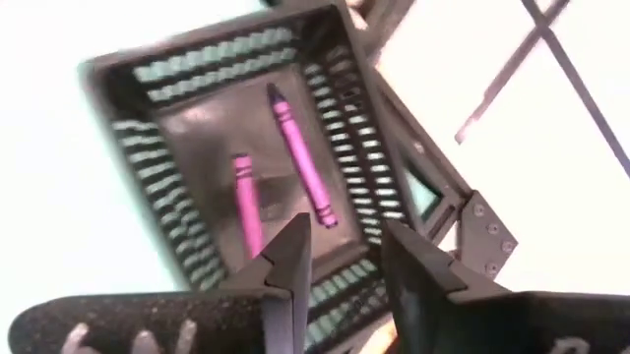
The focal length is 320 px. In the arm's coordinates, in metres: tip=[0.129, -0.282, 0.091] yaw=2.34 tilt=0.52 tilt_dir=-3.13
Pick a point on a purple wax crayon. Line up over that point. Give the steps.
Purple wax crayon: pixel (246, 188)
Going straight down, the gripper lands at: (283, 212)
Error right in the image ≈ -0.022 m
Error up in the image ≈ 0.014 m
Image right, in the arm's axes = (cos(yaw), sin(yaw)) = (cos(2.34), sin(2.34)) = (-0.696, 0.718)
Image up, in the arm's axes = (-sin(yaw), cos(yaw)) = (-0.718, -0.696)
Move = error right · image right + error up · image up = -0.022 · (-0.696, 0.718) + 0.014 · (-0.718, -0.696) = (0.005, -0.026) m
Target = tip + move = (0.129, -0.282) + (0.005, -0.026) = (0.134, -0.308) m
Distance to move = √(0.005² + (-0.026)²) = 0.026 m
Lined up already (within 0.02 m)? 0.026 ≥ 0.02, so no
